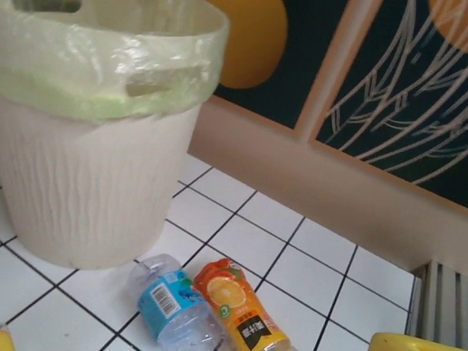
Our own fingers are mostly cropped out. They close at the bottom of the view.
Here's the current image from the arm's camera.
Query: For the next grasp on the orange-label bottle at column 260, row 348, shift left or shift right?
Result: Right.
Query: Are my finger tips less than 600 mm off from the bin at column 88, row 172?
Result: Yes.
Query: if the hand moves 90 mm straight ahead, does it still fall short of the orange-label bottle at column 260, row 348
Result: Yes.
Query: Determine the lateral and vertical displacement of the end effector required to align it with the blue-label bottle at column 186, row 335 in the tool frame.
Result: 2 mm left, 198 mm down.
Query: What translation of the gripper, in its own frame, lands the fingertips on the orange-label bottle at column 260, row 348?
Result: 74 mm right, 211 mm down, 202 mm forward.
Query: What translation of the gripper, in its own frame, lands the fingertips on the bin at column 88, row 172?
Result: 98 mm left, 42 mm down, 264 mm forward.
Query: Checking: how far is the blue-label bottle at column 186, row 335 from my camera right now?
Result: 368 mm.
